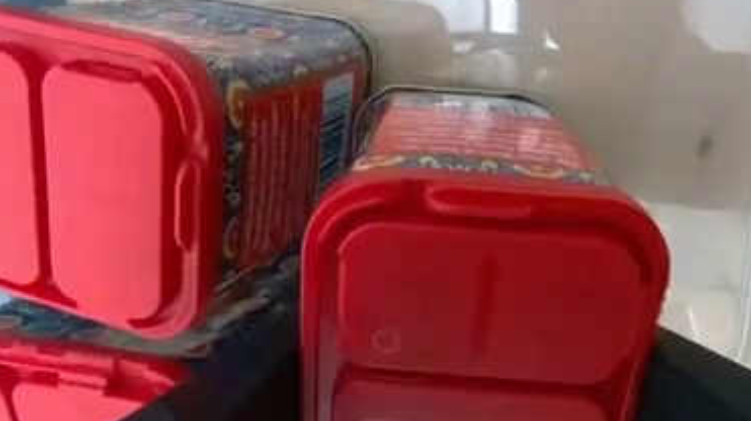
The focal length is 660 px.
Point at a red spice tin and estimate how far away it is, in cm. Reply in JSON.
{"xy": [484, 365], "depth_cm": 8.4}
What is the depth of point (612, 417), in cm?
8.7
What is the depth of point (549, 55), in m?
0.15
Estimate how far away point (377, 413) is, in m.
0.09
